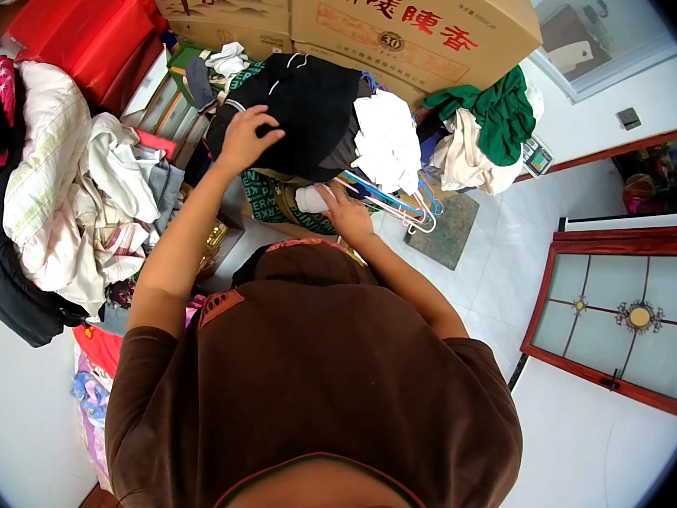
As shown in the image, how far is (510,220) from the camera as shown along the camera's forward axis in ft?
5.389

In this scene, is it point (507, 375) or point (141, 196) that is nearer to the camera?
point (141, 196)

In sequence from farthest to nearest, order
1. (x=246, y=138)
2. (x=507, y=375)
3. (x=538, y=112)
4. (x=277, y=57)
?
(x=507, y=375) → (x=538, y=112) → (x=277, y=57) → (x=246, y=138)

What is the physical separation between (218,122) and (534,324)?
2.357 m

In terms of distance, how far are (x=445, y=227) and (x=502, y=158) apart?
938 mm

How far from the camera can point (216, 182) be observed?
1.166ft

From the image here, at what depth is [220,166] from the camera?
1.194ft

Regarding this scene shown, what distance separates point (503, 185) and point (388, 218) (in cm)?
91.9

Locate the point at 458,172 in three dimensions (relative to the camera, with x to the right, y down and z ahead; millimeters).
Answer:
(305, -200, 600)

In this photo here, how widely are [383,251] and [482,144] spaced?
1.122 ft

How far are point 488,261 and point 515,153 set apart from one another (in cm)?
123.6

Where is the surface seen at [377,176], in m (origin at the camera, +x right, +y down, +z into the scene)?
(0.090, -0.174, 0.582)

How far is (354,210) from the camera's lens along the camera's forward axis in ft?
1.812

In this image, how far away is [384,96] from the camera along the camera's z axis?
0.513 m

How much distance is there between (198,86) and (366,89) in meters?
0.478

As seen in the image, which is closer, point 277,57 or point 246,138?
point 246,138

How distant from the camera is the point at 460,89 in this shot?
455 mm

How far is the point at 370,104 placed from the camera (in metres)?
0.501

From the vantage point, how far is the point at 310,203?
1.889ft

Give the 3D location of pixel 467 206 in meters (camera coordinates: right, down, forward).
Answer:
(0.777, -0.273, 1.448)

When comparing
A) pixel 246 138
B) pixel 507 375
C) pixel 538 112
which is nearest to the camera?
pixel 246 138

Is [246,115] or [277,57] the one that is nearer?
[246,115]

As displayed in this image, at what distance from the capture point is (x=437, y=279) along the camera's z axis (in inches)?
59.27
